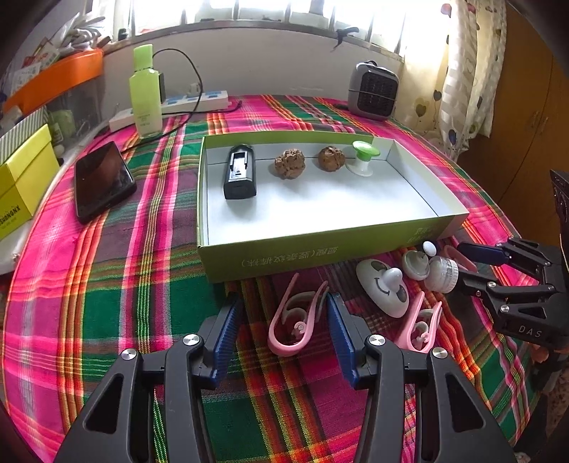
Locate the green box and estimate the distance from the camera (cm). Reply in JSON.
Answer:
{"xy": [320, 249], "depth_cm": 13.2}

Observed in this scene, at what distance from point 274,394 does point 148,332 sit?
0.081 m

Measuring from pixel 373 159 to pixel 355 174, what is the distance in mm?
63

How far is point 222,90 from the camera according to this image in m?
0.478

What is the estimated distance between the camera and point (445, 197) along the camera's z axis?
0.621ft

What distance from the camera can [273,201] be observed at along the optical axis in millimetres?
185

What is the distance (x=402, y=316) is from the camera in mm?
129

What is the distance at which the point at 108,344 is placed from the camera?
0.093 meters

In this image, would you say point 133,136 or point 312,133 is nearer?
point 312,133

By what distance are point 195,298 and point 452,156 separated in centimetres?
76.0

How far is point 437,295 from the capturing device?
14.1 cm

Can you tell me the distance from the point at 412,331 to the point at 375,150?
0.637 feet

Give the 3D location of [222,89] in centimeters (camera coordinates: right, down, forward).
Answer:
(-17.1, -41.7, 47.8)

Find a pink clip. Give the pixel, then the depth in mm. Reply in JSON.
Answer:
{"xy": [295, 321], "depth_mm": 123}

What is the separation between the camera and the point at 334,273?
0.147 m

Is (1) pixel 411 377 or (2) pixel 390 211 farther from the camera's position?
(2) pixel 390 211

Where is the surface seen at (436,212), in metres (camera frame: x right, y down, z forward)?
(0.173, -0.034, 0.205)

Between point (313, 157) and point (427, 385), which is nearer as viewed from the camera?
point (427, 385)

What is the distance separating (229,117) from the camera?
0.323m
